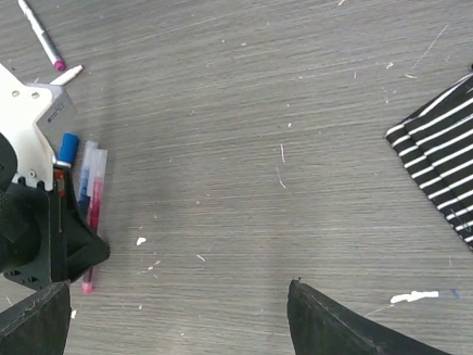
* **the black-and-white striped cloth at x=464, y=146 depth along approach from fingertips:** 158 mm
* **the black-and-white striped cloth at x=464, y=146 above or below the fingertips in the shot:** above
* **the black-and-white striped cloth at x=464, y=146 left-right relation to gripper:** right
